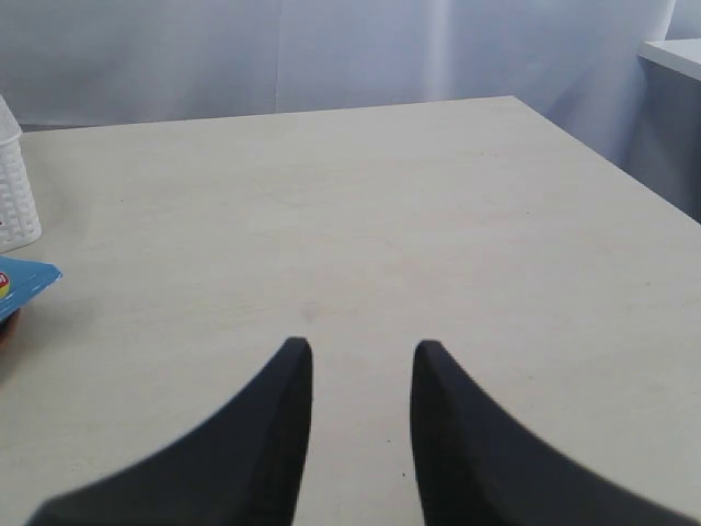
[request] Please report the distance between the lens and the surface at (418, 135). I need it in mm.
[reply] 620mm
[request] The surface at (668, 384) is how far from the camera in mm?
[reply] 333mm
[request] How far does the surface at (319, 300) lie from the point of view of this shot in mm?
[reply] 389mm
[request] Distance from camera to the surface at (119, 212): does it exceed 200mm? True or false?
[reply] true
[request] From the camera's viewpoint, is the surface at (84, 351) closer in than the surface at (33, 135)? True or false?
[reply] true
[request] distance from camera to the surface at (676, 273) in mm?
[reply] 420mm
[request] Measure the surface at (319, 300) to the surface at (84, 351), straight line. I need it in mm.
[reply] 155mm
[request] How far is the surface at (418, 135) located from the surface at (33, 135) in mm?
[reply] 427mm
